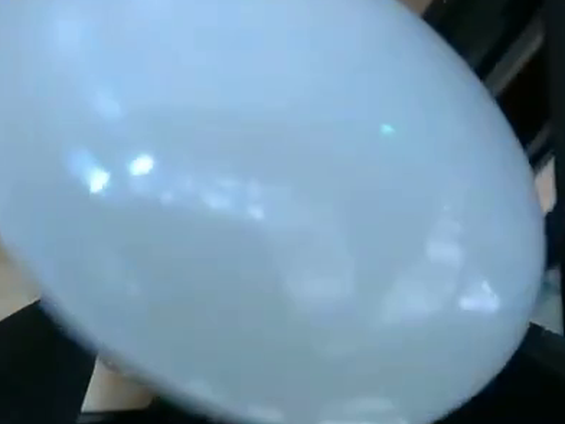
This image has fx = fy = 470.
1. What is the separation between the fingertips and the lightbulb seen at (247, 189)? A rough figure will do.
6 centimetres from the fingertips.
